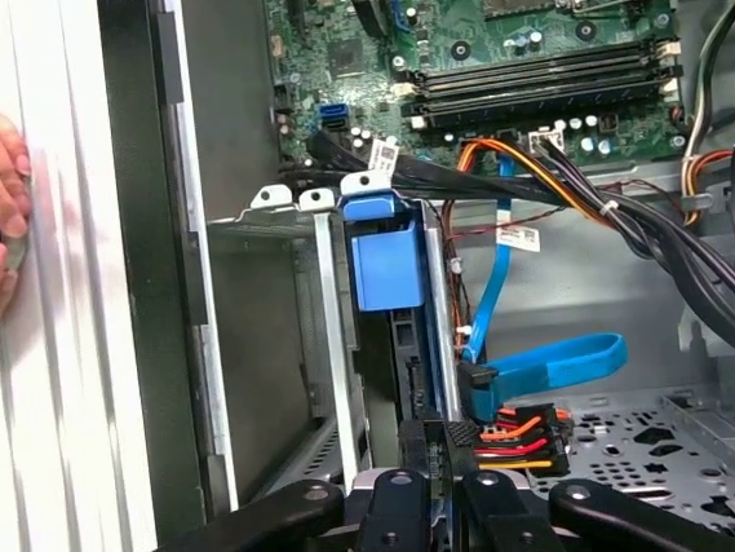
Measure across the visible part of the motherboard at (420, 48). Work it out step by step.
Real size ≈ 24.4 cm
Opposite edges: (269, 48), (678, 48)
Apparent size = 678 - 269 = 409 px
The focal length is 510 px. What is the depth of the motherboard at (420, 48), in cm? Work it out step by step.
Depth = focal length · real size / apparent size = 510 · 24.4 / 409 = 30.4 cm
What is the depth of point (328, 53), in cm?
32.5
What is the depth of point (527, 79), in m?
0.302
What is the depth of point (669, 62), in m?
0.291
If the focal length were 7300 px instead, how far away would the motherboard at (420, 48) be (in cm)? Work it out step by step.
Depth = focal length · real size / apparent size = 7300 · 24.4 / 409 = 435.5 cm
